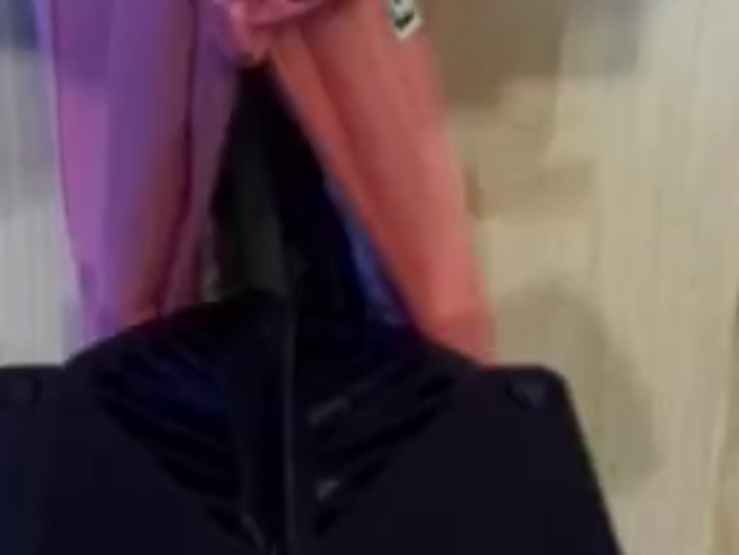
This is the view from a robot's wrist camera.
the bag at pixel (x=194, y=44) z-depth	176 millimeters
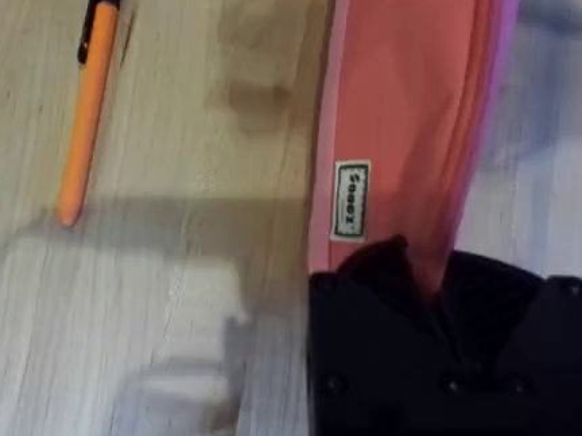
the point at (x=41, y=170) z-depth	248 millimeters
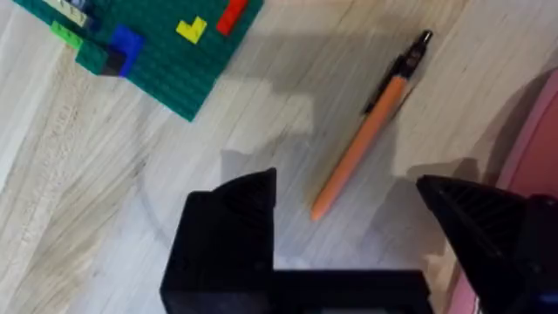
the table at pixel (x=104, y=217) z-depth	249 millimeters
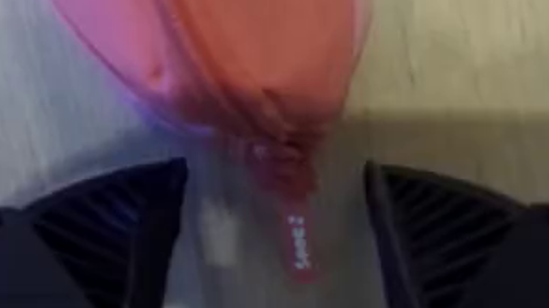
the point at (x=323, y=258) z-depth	218 millimeters
